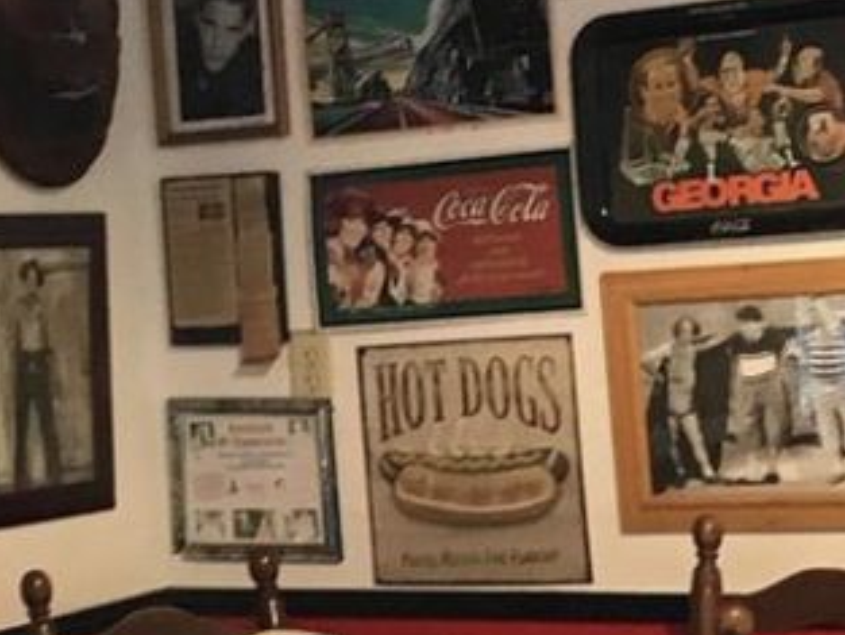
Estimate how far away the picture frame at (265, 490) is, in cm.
386.1
